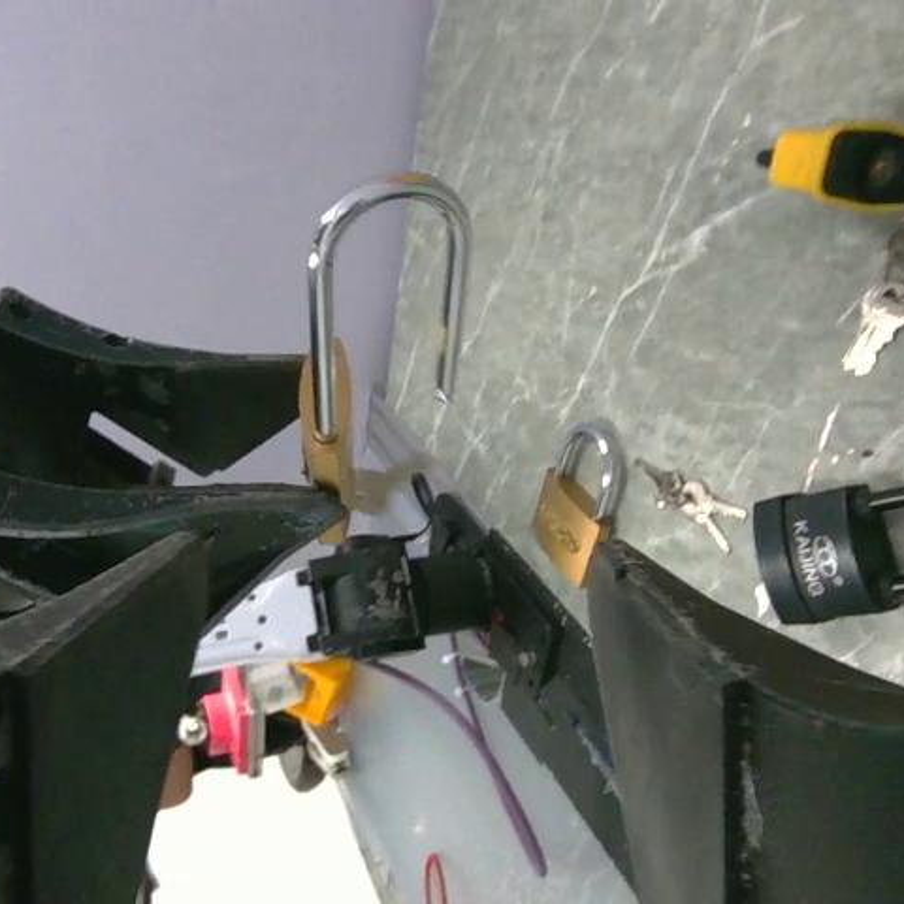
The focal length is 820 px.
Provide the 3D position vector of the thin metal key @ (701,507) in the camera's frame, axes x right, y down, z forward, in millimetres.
(145, 32, 437)
